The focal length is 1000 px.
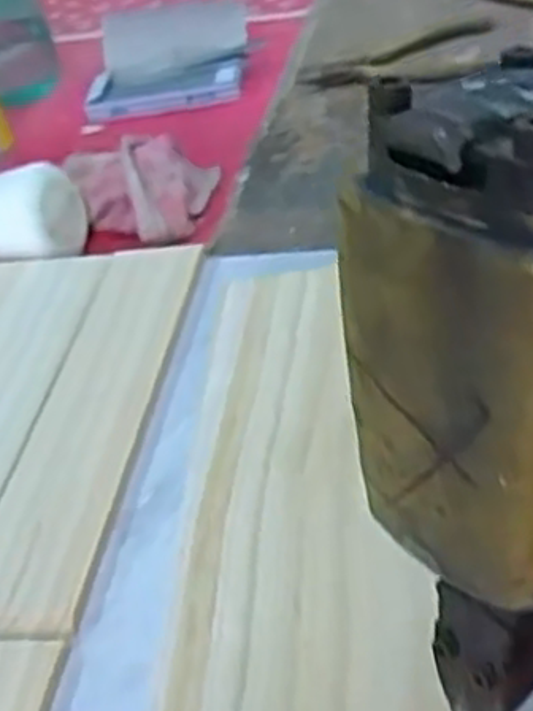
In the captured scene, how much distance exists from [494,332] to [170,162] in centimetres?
53.3

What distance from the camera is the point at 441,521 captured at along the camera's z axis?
0.206 meters

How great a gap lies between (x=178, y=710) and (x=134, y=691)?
0.080 meters

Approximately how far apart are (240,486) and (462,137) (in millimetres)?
232

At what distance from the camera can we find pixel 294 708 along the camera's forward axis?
0.953 feet

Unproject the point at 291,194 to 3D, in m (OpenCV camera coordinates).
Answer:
(0.017, -0.107, 0.680)

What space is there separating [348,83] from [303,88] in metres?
0.035

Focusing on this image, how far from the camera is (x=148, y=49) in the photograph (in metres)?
0.879

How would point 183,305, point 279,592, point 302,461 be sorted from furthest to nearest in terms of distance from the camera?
point 183,305 → point 302,461 → point 279,592

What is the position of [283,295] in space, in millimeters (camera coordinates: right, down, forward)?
(8, -26, 456)

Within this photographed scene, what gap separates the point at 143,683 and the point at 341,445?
0.388 feet

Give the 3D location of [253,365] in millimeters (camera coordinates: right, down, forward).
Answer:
(-6, 5, 431)

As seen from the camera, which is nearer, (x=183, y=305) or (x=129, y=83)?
(x=183, y=305)

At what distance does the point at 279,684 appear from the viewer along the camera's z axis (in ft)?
0.978

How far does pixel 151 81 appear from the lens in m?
0.846

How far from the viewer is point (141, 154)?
0.689 meters

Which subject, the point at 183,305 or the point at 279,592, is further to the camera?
the point at 183,305

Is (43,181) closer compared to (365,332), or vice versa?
(365,332)

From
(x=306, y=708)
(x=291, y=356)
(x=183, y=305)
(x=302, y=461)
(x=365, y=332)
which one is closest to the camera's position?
(x=365, y=332)

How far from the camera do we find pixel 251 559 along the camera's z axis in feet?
1.123

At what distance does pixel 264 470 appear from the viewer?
0.383 meters

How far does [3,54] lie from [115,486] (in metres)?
0.514

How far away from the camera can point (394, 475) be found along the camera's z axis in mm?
215
